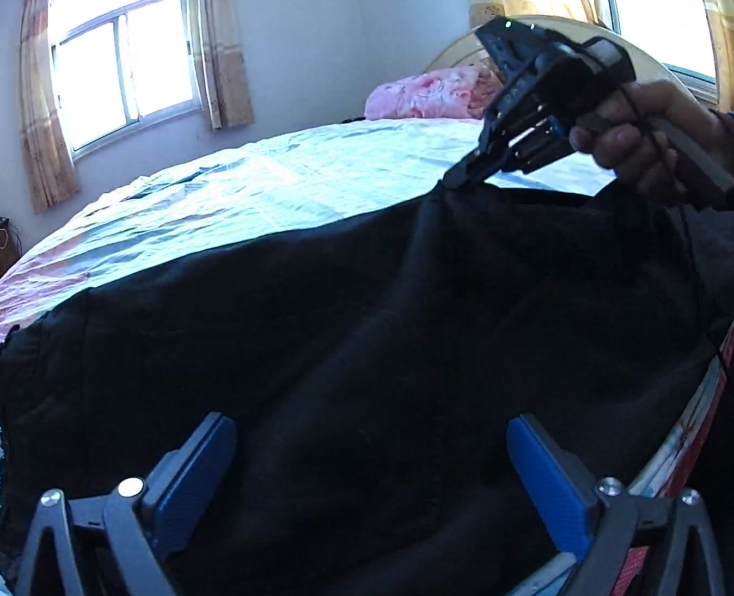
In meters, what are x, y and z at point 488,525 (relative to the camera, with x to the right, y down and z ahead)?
(0.038, 0.070, 0.081)

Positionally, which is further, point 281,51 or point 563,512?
point 281,51

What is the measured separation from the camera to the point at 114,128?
150.8 cm

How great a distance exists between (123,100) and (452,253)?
2.456m

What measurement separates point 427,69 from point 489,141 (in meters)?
1.933

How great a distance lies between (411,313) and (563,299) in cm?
9.3

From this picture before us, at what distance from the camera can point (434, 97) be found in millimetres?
1174

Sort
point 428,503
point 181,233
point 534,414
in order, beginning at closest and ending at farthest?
point 428,503
point 534,414
point 181,233

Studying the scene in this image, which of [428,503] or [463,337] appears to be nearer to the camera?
[428,503]

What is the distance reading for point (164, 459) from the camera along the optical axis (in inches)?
2.87

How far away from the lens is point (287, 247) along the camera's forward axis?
0.157 meters

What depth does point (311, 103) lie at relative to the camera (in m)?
2.075

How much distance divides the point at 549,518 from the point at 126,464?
143mm

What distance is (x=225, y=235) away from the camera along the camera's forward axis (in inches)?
11.46

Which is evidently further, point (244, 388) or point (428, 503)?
point (244, 388)

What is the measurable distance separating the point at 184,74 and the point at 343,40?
1.157 metres

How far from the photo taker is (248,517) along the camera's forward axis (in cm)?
8.4

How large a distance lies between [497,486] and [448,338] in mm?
66

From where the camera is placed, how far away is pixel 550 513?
0.064 m

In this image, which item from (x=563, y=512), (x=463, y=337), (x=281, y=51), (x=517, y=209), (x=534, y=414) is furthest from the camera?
(x=281, y=51)

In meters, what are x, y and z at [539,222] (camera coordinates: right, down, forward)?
(0.112, -0.051, 0.193)

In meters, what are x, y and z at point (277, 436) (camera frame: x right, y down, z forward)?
(-0.032, 0.048, 0.108)

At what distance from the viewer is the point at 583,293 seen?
16.9cm
